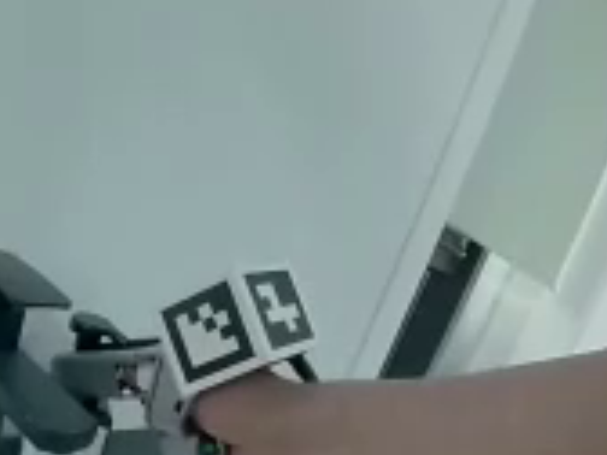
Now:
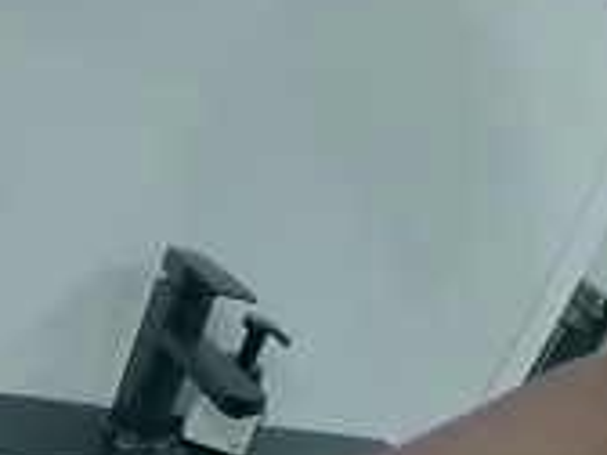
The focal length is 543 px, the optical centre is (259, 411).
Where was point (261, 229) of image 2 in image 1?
[81, 210]
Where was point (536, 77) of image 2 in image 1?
[386, 12]
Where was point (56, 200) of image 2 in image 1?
out of view
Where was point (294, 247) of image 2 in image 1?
[123, 226]
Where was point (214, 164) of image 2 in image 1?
[13, 139]
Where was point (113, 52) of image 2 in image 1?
out of view
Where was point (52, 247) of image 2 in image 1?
out of view
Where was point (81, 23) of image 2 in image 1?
out of view
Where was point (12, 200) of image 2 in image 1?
out of view
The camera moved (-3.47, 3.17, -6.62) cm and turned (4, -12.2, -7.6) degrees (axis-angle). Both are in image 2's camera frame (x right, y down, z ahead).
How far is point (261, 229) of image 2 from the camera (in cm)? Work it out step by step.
In image 1: (81, 210)
Lens distortion: too large to triangulate
Estimated depth ≈ 52.8 cm
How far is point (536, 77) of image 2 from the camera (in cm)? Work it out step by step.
In image 1: (386, 12)
Lens distortion: too large to triangulate
Estimated depth ≈ 56.5 cm
